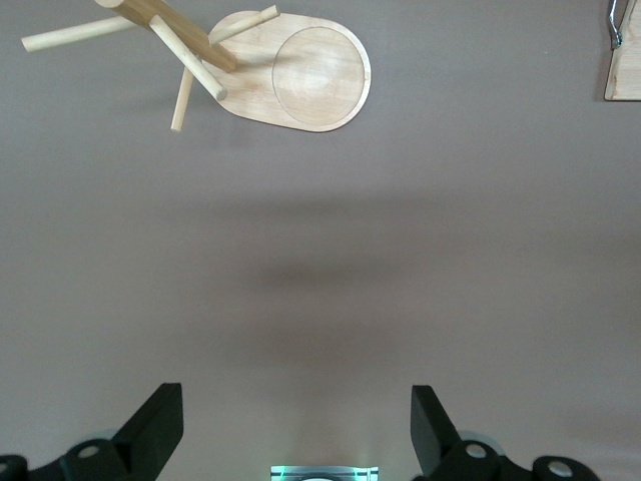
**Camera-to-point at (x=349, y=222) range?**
Roughly 56.0 cm.

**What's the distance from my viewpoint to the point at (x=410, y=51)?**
Roughly 49.1 cm.

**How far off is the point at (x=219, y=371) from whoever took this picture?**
Roughly 63.8 cm.

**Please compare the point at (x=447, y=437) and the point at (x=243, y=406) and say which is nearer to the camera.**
The point at (x=447, y=437).

